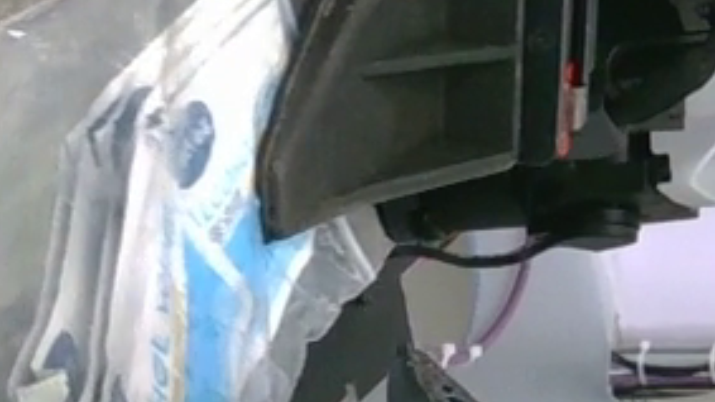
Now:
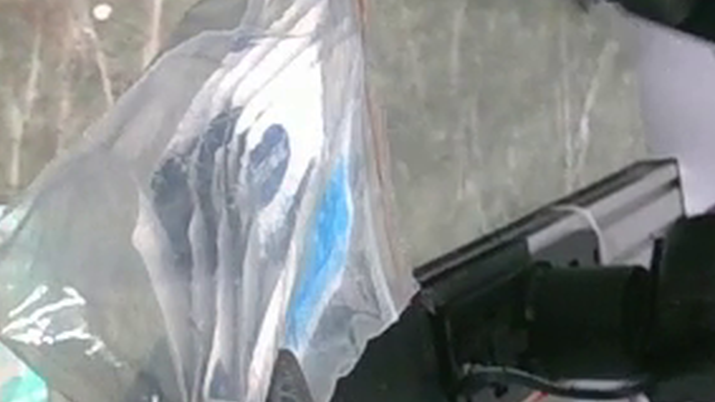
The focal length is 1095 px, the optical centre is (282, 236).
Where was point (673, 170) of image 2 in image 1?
hidden
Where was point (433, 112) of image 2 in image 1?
out of view
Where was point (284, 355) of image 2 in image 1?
moved
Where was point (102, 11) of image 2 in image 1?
out of view
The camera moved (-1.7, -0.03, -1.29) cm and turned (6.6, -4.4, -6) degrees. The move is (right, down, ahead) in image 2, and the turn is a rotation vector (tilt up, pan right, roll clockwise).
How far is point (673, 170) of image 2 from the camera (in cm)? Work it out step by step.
Match in image 1: hidden, so can't triangulate
Depth ≈ 82.3 cm
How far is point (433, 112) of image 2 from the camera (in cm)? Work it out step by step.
Match in image 1: out of view, so can't triangulate
Depth ≈ 55.1 cm
